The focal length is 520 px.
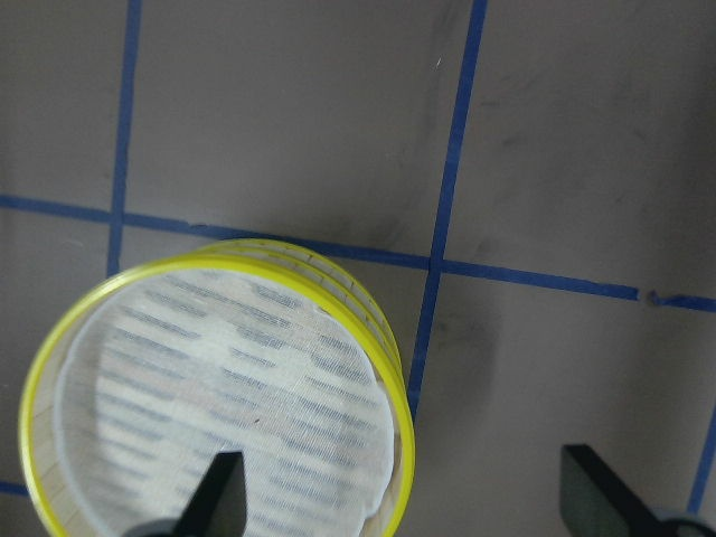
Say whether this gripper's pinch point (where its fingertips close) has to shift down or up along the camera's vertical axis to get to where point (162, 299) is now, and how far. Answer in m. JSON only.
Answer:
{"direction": "up", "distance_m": 0.040}

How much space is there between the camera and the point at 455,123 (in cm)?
37.4

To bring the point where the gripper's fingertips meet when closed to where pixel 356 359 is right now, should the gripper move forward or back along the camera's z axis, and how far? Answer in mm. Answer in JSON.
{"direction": "forward", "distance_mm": 149}

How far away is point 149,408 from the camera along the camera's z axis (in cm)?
31.8

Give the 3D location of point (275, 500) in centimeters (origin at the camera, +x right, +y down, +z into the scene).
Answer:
(-5.6, 14.8, 32.4)

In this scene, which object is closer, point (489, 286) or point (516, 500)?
point (489, 286)

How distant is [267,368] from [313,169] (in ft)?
0.497

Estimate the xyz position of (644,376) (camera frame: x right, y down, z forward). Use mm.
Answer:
(216, 86, 398)

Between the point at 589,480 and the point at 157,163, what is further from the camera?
the point at 157,163

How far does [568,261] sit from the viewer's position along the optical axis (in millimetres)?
386

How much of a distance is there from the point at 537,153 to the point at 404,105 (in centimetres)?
10.3

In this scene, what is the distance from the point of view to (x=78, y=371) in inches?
12.18

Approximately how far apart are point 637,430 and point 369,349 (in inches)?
10.30

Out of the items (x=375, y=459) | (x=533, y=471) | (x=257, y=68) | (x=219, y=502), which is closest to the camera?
(x=219, y=502)

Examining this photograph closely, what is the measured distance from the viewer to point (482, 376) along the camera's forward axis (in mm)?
401

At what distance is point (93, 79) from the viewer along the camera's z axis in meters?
0.377

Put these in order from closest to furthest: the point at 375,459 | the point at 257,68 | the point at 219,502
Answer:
the point at 219,502, the point at 375,459, the point at 257,68

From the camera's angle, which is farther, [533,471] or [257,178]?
[533,471]

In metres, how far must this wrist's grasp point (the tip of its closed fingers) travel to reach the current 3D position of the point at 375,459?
0.166

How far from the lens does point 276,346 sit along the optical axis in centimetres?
31.1

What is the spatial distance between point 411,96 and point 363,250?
0.382ft

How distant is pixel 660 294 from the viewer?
388mm

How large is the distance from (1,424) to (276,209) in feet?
0.954

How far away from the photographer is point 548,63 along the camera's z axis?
0.366m

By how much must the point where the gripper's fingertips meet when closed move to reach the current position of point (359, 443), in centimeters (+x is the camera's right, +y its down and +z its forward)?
(-1.4, 4.9, 15.7)

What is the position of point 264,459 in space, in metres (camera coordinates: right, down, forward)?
(-0.062, 0.121, 0.321)

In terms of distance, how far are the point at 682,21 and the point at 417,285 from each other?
0.263m
